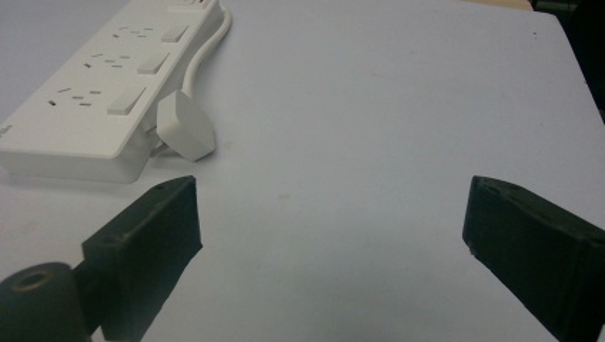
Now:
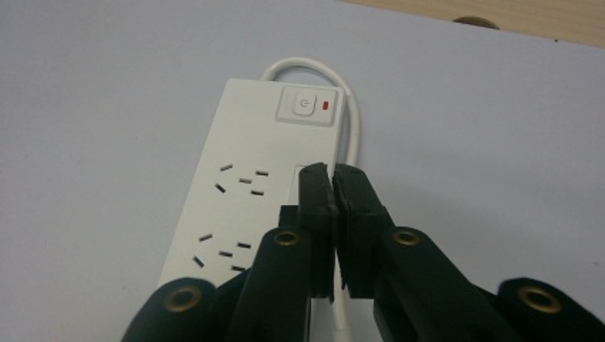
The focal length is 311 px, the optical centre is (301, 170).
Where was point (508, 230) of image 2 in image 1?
[320, 66]
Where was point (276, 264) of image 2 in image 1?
on the gripper
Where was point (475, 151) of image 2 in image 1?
[307, 36]
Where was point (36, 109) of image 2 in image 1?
out of view
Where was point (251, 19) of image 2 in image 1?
out of view
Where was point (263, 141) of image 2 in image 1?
[154, 19]
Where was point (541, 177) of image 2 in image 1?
[346, 44]
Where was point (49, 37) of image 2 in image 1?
out of view
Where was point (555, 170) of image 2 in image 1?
[356, 41]
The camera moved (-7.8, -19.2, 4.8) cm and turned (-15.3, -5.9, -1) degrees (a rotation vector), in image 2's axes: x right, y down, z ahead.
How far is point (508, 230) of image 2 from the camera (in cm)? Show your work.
Match in image 1: (320, 66)
Lens distortion: small
With the camera's turn undone = (320, 66) rotated by (15.3, 5.9, 1) degrees = (361, -40)
Shift in y = -40 - 230 = -270 px
Pixels from centre = -40 - 170 = -210 px
Depth = (focal length * move down - pixels from centre * move ahead) / shift = (311 * (-19.2) - (-210) * 4.8) / (-270) = (-5971.2 - (-1008)) / (-270) = -4963.2 / (-270) = 18.4 cm
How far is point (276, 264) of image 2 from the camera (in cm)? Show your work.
Match in image 1: it moves with the camera, so can't triangulate
Depth by eye ≈ 6.3 cm
